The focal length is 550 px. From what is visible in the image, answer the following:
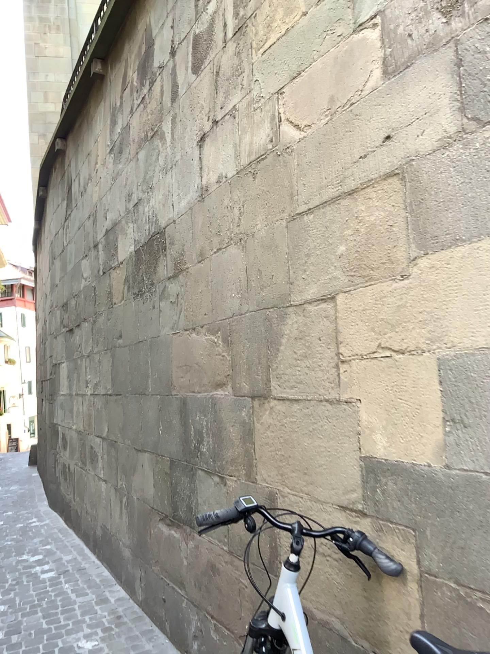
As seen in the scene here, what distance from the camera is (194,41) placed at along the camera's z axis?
288 centimetres

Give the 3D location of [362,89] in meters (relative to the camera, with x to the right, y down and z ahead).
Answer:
(0.37, -0.74, 1.73)

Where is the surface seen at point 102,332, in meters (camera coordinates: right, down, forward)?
(-1.18, 0.06, 4.48)

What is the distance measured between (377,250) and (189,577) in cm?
205

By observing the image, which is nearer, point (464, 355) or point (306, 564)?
point (464, 355)

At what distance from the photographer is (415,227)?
1.53 meters

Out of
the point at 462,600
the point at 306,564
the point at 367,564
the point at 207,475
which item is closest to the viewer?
the point at 462,600

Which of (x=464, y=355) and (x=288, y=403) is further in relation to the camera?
(x=288, y=403)

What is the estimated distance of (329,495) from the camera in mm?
1819

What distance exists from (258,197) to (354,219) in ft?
2.01

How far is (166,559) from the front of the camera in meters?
3.12

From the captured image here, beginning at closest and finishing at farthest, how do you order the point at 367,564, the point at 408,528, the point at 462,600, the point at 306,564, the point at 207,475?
the point at 462,600, the point at 408,528, the point at 367,564, the point at 306,564, the point at 207,475

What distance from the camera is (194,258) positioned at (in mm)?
2834

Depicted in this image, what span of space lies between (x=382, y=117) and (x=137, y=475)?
278 cm

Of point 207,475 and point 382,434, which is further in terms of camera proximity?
point 207,475

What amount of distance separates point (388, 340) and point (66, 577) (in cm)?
368

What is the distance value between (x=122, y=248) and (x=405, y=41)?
2711mm

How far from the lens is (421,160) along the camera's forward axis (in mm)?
1515

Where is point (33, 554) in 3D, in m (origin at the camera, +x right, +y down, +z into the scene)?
(-1.87, 2.02, 4.83)

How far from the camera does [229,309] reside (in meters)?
2.46

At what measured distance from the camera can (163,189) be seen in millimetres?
3178

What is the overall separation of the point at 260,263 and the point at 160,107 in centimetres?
158

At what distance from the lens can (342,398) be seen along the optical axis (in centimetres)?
178
